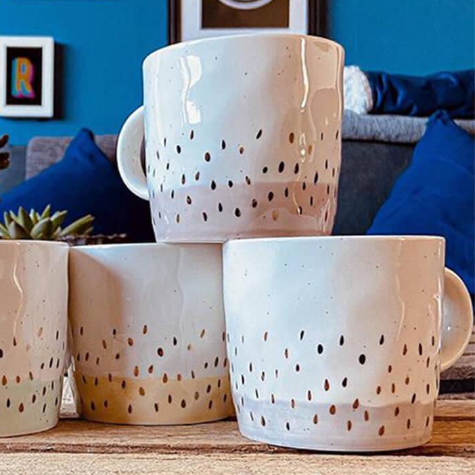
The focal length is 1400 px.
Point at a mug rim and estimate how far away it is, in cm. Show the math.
Pixel: (342, 238)
Edges: (224, 242), (443, 238)
Span in pixels = √((443 - 224)² + (242 - 238)²) = 219 px
Real span ≈ 9.0 cm
Distance = focal length × real span / span in pixels = 1400 × 9.0 / 219 = 57.5 cm
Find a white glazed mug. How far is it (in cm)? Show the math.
Pixel: (238, 137)
Edges: (137, 193), (342, 74)
Span in pixels = √((342 - 137)² + (193 - 74)²) = 237 px
Real span ≈ 10.3 cm
Distance = focal length × real span / span in pixels = 1400 × 10.3 / 237 = 60.8 cm
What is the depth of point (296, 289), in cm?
57.4
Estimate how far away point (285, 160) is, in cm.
60.4
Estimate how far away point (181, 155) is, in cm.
61.2
